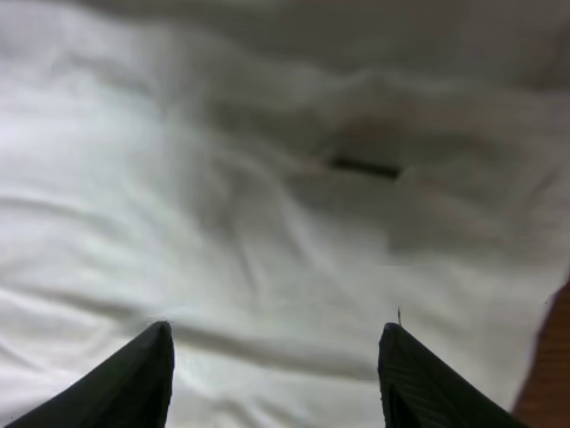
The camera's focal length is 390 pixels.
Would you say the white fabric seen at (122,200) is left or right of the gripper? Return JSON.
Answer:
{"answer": "left"}
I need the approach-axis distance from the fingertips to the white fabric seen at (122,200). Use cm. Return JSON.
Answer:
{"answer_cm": 3.8}
